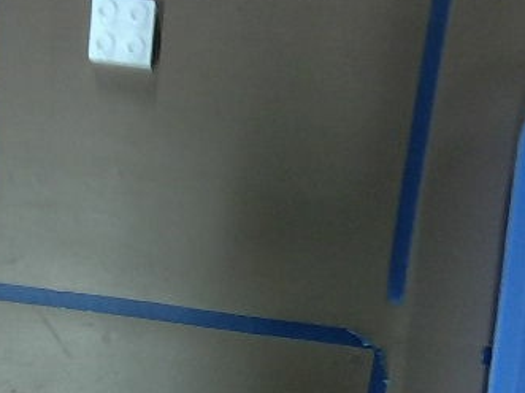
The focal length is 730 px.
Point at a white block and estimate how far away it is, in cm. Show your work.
Location: (122, 27)
Endpoints: (91, 28), (154, 34)
Span in pixels = √((154 − 91)² + (34 − 28)²) = 63 px
True span ≈ 3.0 cm
Distance from the camera = focal length × true span ÷ span in pixels = 730 × 3.0 ÷ 63 = 34.8 cm
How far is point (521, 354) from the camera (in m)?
0.370
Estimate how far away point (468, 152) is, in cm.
35.6
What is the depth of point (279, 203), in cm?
36.1
